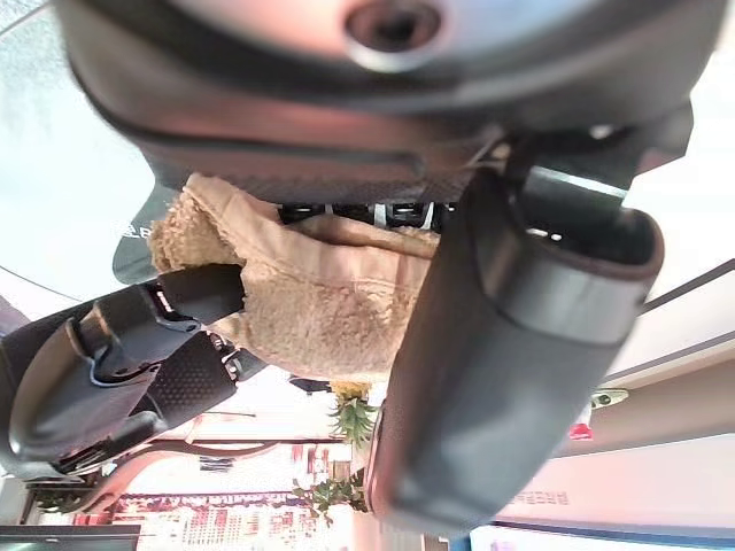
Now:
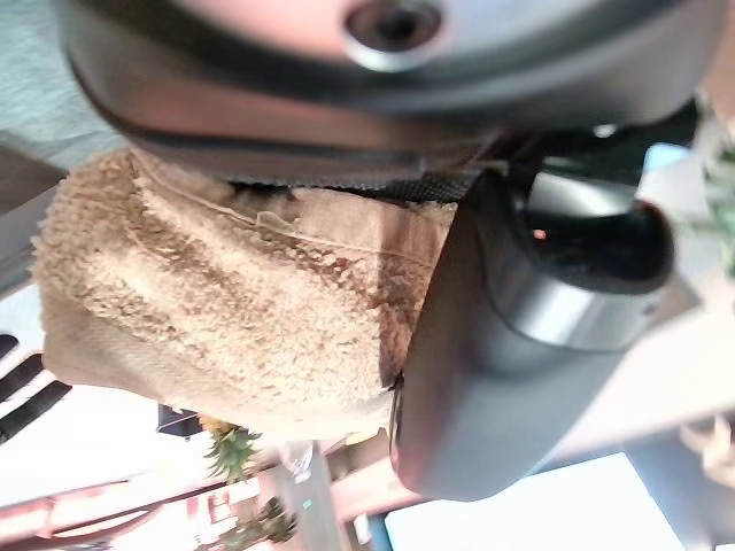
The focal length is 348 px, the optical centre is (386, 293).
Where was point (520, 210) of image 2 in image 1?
on the gripper
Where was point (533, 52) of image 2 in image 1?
on the gripper
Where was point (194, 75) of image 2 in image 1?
on the gripper
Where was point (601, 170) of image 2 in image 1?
on the gripper
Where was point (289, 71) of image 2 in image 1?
on the gripper
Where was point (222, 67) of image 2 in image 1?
on the gripper
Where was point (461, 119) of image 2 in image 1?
on the gripper
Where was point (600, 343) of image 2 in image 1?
on the gripper
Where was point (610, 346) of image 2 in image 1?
on the gripper
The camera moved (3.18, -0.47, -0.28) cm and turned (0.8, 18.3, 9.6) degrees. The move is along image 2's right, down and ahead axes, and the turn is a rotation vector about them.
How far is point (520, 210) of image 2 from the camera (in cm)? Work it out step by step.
In image 1: it moves with the camera, so can't triangulate
Depth by eye ≈ 6.0 cm
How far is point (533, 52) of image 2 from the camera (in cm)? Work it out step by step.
In image 1: it moves with the camera, so can't triangulate
Depth by eye ≈ 4.3 cm
